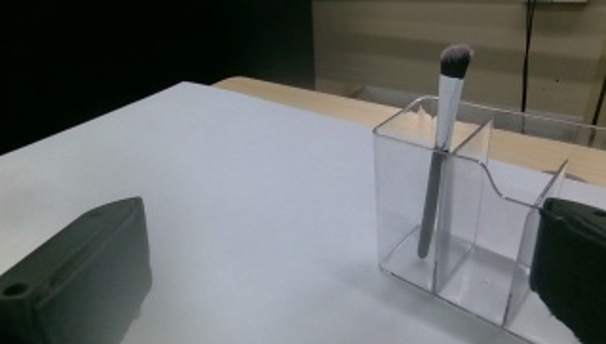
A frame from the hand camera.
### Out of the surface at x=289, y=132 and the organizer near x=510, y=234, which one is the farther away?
I think the surface at x=289, y=132.

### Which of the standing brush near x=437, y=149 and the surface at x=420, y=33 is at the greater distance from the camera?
The surface at x=420, y=33 is further away.

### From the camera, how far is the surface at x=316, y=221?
32.4 centimeters, roughly.

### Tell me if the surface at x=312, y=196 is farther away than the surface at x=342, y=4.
No

